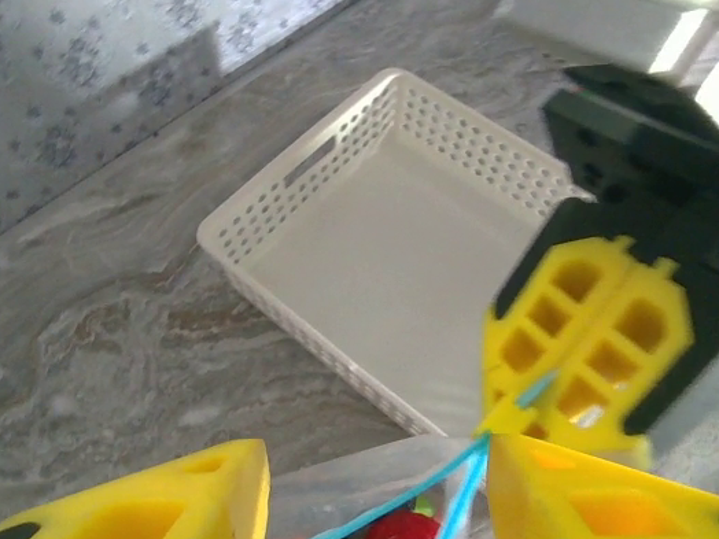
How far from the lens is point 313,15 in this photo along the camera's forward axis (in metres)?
0.663

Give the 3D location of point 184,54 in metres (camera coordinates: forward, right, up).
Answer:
(0.555, -0.181, 0.223)

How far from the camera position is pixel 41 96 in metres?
0.470

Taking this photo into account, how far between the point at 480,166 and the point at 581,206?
0.391 metres

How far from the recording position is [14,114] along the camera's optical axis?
0.462m

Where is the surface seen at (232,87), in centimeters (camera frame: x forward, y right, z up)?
(61.5, -14.5, 20.9)

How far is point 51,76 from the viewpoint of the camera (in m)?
0.465

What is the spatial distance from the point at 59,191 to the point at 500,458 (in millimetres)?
576

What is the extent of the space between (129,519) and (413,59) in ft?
2.074

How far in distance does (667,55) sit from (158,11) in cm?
53.1

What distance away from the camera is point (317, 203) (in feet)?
1.710

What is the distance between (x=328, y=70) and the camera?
61.9 centimetres

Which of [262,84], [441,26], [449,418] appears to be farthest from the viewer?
[441,26]

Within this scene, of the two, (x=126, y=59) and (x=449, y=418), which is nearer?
(x=449, y=418)

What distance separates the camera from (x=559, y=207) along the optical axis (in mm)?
141

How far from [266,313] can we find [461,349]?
0.551 feet

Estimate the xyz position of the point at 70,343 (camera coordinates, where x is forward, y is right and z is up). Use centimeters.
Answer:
(45.7, -24.5, -6.3)

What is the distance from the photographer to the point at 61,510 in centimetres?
6.8

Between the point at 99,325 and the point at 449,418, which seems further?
the point at 99,325

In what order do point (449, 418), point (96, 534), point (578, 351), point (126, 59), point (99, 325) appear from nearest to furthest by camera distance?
1. point (96, 534)
2. point (578, 351)
3. point (449, 418)
4. point (99, 325)
5. point (126, 59)

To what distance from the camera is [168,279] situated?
487mm

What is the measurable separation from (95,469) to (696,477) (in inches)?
18.26

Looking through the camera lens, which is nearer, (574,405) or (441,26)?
(574,405)
